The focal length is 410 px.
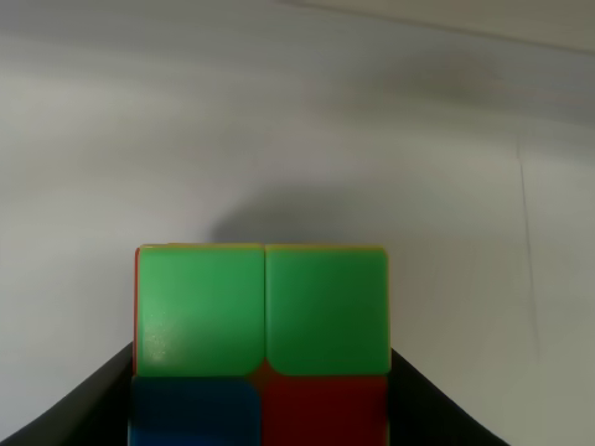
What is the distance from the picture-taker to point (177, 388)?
0.080m

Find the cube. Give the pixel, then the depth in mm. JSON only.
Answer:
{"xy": [257, 309], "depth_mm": 85}

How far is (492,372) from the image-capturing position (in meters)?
0.169

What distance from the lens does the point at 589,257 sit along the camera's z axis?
0.196 meters

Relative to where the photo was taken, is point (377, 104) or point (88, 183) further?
point (377, 104)

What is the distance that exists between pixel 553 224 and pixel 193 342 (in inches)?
7.20

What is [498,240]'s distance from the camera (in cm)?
18.9

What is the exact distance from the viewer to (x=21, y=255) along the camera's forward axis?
14.5 centimetres

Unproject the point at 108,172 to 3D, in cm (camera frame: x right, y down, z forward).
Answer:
(-7.8, -2.1, 16.2)

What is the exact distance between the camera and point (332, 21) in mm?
208

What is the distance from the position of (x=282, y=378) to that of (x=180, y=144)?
121mm

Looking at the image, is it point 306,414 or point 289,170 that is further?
point 289,170

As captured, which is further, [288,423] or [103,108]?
[103,108]

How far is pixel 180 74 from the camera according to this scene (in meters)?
0.183

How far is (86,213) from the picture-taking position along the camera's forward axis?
0.155 m

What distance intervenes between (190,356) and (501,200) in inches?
6.60

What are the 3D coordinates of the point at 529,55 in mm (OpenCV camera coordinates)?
(123, -90, 228)

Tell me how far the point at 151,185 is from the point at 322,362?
0.368 ft
